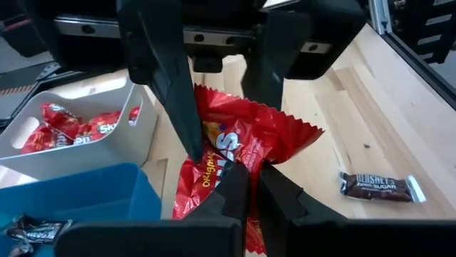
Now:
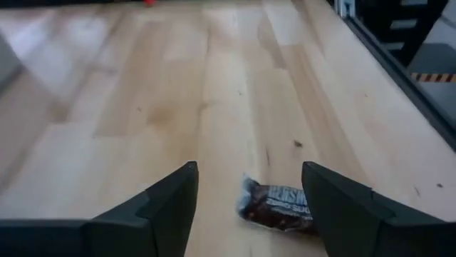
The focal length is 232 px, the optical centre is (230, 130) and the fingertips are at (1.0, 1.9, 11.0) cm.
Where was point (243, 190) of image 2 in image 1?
[341, 179]
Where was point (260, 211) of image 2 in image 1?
[354, 190]
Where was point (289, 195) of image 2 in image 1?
[370, 179]
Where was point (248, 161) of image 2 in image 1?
[337, 162]
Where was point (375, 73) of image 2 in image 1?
[415, 83]
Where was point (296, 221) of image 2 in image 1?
[377, 193]
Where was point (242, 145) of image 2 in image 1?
[329, 151]
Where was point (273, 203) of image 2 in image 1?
[361, 185]
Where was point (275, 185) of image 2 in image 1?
[359, 174]
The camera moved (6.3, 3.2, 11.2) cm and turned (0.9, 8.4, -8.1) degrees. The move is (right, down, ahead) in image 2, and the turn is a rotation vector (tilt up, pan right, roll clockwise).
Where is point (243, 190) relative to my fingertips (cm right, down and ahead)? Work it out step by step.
Same point in image 1: (341, 179)
Lens distortion: small
Corrected for the turn = (341, 179) rotated by (-0.9, -8.4, 8.1) degrees = (294, 192)
Shift in x = 294 − 243 = 51 px
Pixels from centre = 294 − 230 = 64 px
Depth = (focal length × move right − pixels from centre × move ahead) ÷ shift = (232 × 6.3 − 64 × 11.2) ÷ 51 = (1461.6 − 716.8) ÷ 51 = 744.8 ÷ 51 = 14.6 cm
Right of the camera = (x − centre x) × depth ÷ focal length = (243 − 230) × 14.6 ÷ 232 = 0.8 cm
Down from the camera = (y − centre y) × depth ÷ focal length = (190 − 130) × 14.6 ÷ 232 = 3.8 cm
Offset = (right, down, depth) − fingertips = (0.8, 3.8, 14.6) − (1.0, 1.9, 11.0) = (-0.2, 1.9, 3.6) cm
Would closing now pinch that exact spot? no
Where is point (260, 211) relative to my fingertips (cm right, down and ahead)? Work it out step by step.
Same point in image 1: (354, 190)
Lens distortion: small
Corrected for the turn = (354, 190) rotated by (-0.9, -8.4, 8.1) degrees = (305, 204)
Shift in x = 305 − 260 = 45 px
Pixels from centre = 305 − 230 = 75 px
Depth = (focal length × move right − pixels from centre × move ahead) ÷ shift = (232 × 6.3 − 75 × 11.2) ÷ 45 = (1461.6 − 840) ÷ 45 = 621.6 ÷ 45 = 13.8 cm
Right of the camera = (x − centre x) × depth ÷ focal length = (260 − 230) × 13.8 ÷ 232 = 1.8 cm
Down from the camera = (y − centre y) × depth ÷ focal length = (211 − 130) × 13.8 ÷ 232 = 4.8 cm
Offset = (right, down, depth) − fingertips = (1.8, 4.8, 13.8) − (1.0, 1.9, 11.0) = (0.8, 2.9, 2.8) cm
Would closing now pinch that exact spot? no
